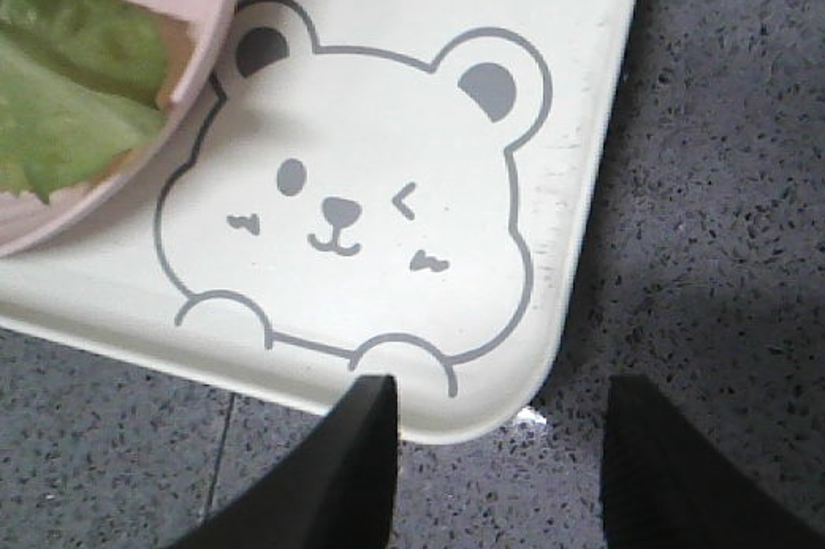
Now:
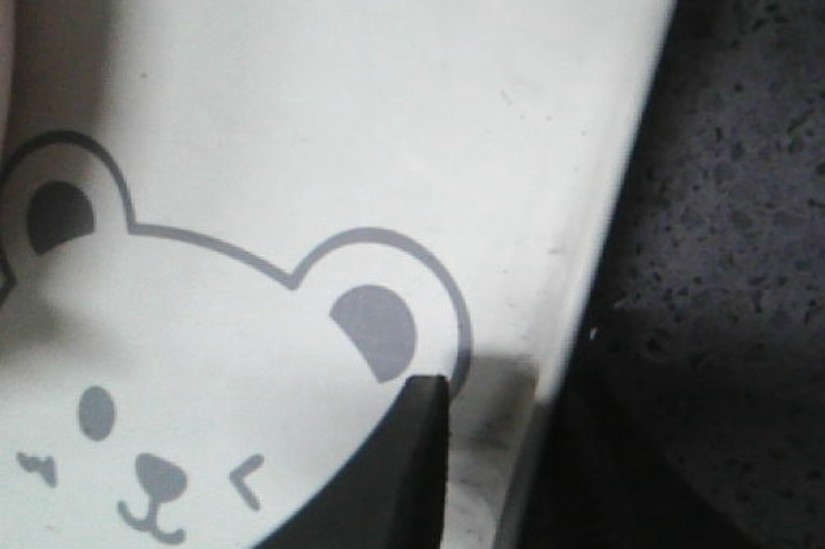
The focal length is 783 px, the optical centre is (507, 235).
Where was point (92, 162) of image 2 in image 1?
[286, 11]
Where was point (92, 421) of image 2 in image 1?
[288, 183]
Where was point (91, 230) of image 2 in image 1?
[286, 56]
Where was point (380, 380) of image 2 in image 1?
[493, 121]
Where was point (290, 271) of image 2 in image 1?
[429, 62]
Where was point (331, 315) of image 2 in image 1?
[459, 85]
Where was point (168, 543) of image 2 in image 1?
[347, 255]
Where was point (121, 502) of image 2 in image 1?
[311, 234]
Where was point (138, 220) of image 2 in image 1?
[321, 44]
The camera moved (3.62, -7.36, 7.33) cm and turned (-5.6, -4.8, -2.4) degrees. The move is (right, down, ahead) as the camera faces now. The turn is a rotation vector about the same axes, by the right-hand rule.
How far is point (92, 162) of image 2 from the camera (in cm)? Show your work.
In image 1: (286, 11)
Lens distortion: small
Without the rotation = (286, 11) rotated by (5.6, 4.8, 2.4) degrees = (360, -77)
Disparity in x = 360 - 92 = 268 px
Pixels from centre = 360 - 507 = -147 px
Depth = (focal length * move right - pixels from centre * move ahead) / disparity = (783 * 3.62 - (-147) * 7.33) / 268 = (2834.46 - (-1077.51)) / 268 = 3911.97 / 268 = 14.6 cm
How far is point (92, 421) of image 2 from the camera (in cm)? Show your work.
In image 1: (288, 183)
Lens distortion: small
Without the rotation = (288, 183) rotated by (5.6, 4.8, 2.4) degrees = (359, 99)
Disparity in y = 99 - 421 = -322 px
Pixels from centre = 99 - 235 = -136 px
Depth = (focal length * move down - pixels from centre * move ahead) / disparity = (783 * (-7.36) - (-136) * 7.33) / (-322) = (-5762.88 - (-996.88)) / (-322) = -4766 / (-322) = 14.8 cm
